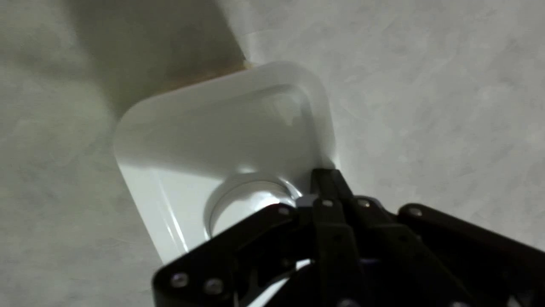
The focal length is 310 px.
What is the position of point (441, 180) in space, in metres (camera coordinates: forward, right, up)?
(0.396, 0.213, -0.032)

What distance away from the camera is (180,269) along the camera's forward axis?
8.9 cm

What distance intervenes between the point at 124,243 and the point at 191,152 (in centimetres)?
24.0

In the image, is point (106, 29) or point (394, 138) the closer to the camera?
point (106, 29)

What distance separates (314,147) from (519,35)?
12.79 inches

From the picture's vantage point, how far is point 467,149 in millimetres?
387

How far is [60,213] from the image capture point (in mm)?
327

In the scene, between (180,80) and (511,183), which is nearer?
(180,80)

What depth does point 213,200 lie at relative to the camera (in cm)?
18.1

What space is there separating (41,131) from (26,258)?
0.486ft

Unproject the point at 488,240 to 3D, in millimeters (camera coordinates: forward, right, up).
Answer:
(103, 71, -28)

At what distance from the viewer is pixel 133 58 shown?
287 mm

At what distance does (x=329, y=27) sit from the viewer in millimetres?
306

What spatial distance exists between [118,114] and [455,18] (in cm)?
35.5

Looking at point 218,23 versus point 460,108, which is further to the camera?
point 460,108

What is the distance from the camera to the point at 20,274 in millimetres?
344

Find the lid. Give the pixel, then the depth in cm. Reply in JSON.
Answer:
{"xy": [213, 127], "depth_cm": 16.7}

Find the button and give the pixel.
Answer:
(249,203)

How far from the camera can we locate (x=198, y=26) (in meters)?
0.287
